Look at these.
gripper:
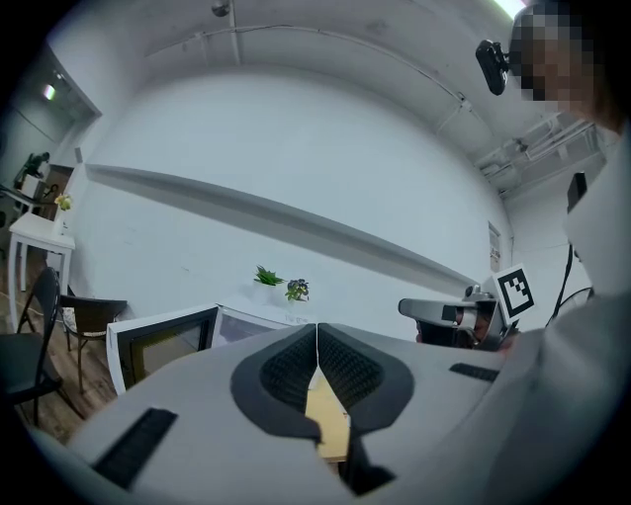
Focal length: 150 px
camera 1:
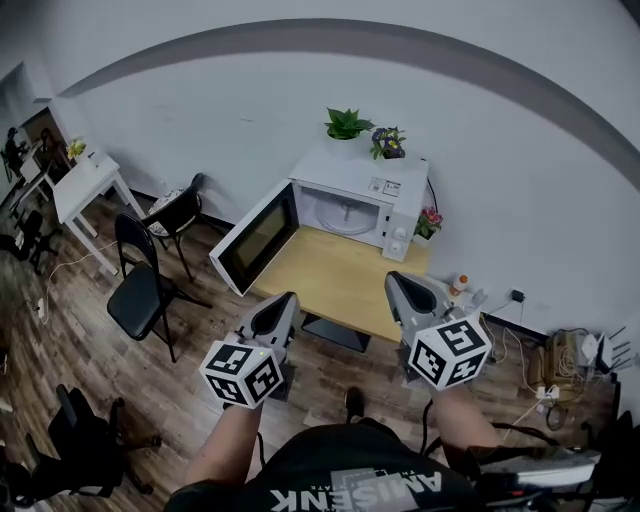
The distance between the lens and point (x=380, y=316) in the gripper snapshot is 90.4 cm.
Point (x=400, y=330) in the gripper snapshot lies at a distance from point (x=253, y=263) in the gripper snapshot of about 108.8 cm.
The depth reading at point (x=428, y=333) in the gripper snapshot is 16.9 cm.
